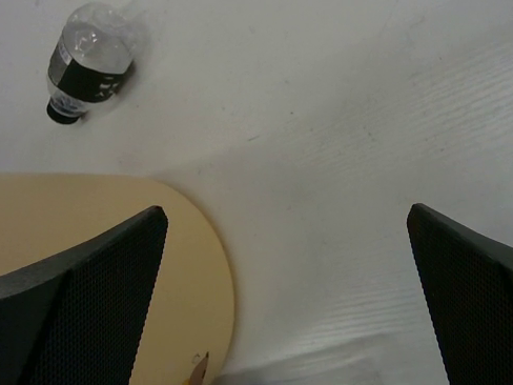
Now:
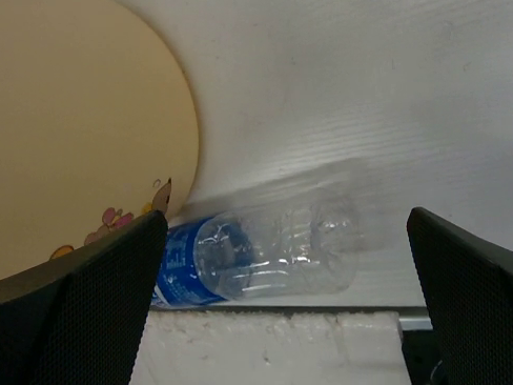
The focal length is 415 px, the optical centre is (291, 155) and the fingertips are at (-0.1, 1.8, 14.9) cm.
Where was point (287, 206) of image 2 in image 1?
[321, 382]
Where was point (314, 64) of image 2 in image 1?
[343, 244]
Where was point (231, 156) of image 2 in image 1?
[266, 327]
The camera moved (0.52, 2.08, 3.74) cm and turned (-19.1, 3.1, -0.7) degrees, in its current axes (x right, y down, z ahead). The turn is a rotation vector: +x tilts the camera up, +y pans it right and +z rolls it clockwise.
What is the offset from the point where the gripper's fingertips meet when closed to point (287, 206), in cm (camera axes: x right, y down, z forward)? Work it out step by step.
In image 1: (321, 382)
Lens distortion: small, but the shift is too small to rely on once the turn is undone
Depth by eye ≈ 30.1 cm
Right of the camera = (x − centre x) × depth ÷ focal length = (287 − 291) × 30.1 ÷ 415 = -0.3 cm
Down from the camera = (y − centre y) × depth ÷ focal length = (206 − 155) × 30.1 ÷ 415 = 3.7 cm
From the fingertips = (right, down, depth) − fingertips = (-0.3, 3.7, 30.1) − (-0.1, 1.8, 14.9) = (-0.2, 1.9, 15.2) cm
If I closed now, would that point be between the fingertips? no
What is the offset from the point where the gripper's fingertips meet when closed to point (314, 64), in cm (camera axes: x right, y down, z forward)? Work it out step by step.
In image 1: (343, 244)
Lens distortion: small
With the camera's turn undone = (343, 244) rotated by (19.1, -3.1, 0.7) degrees = (319, 104)
Parallax in y = 104 − 64 = 40 px
Pixels from centre = 104 − 155 = -51 px
Depth = (focal length × move down − pixels from centre × move ahead) ÷ parallax = (415 × 2.08 − (-51) × 3.74) ÷ 40 = (863.2 − (-190.74)) ÷ 40 = 1053.94 ÷ 40 = 26.3 cm
Right of the camera = (x − centre x) × depth ÷ focal length = (314 − 291) × 26.3 ÷ 415 = 1.5 cm
Down from the camera = (y − centre y) × depth ÷ focal length = (64 − 155) × 26.3 ÷ 415 = -5.8 cm
From the fingertips = (right, down, depth) − fingertips = (1.5, -5.8, 26.3) − (-0.1, 1.8, 14.9) = (1.6, -7.6, 11.4) cm
If I closed now, would that point be between the fingertips? no
